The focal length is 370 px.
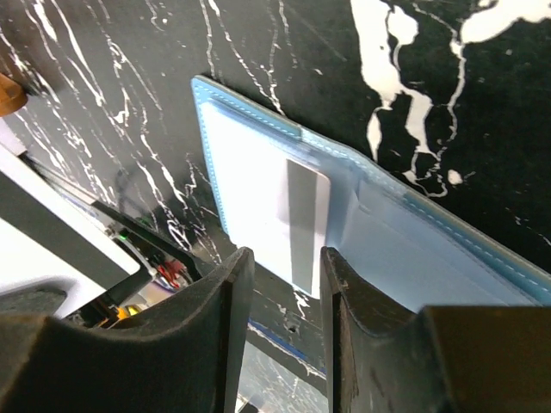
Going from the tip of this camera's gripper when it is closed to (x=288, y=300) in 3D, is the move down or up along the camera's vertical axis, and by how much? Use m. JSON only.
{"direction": "down", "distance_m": 0.043}

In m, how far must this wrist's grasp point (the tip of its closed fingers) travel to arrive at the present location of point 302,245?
0.02

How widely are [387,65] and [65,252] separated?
140 millimetres

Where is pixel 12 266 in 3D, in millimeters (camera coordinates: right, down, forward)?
(-100, 23, 148)

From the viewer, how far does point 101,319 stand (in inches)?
14.49

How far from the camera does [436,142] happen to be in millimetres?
100

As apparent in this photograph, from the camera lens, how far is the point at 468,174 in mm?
99

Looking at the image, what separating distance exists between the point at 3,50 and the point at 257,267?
0.922 feet

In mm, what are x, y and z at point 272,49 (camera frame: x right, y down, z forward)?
(-1, -51, 121)

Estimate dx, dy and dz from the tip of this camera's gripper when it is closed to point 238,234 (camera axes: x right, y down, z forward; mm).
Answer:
(-24, -4, 57)

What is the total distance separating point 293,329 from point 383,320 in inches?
8.47

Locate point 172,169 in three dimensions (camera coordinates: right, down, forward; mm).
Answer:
(-63, -23, 238)

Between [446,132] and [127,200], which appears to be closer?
[446,132]

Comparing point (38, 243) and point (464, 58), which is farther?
point (38, 243)

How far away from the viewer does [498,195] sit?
97 mm

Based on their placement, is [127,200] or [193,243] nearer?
[193,243]

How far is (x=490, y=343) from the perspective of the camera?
30 millimetres

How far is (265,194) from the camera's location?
160 mm

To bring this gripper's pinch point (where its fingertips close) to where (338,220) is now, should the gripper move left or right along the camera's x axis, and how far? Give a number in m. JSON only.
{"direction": "right", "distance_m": 0.020}

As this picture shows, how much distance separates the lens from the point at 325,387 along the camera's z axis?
309mm

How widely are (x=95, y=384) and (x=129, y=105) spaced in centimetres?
20.3

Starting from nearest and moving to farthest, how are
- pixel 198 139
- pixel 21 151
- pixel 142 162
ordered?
pixel 198 139
pixel 142 162
pixel 21 151

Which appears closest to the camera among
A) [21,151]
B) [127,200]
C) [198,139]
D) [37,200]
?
[37,200]

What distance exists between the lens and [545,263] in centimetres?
9.9

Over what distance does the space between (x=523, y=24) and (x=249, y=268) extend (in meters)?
0.11

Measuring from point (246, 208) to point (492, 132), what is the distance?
116 millimetres

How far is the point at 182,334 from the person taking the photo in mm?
65
